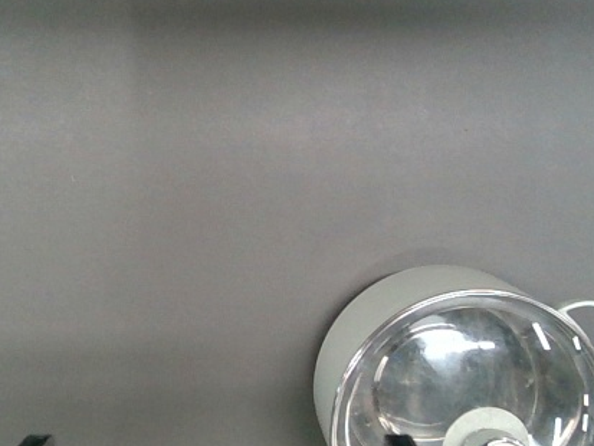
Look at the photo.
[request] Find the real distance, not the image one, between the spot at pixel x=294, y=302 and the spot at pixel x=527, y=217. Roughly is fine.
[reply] 26 cm
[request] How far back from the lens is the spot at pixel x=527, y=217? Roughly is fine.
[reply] 60 cm
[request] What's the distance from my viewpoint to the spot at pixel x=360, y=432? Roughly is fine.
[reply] 52 cm
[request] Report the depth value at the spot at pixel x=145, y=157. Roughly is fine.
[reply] 56 cm
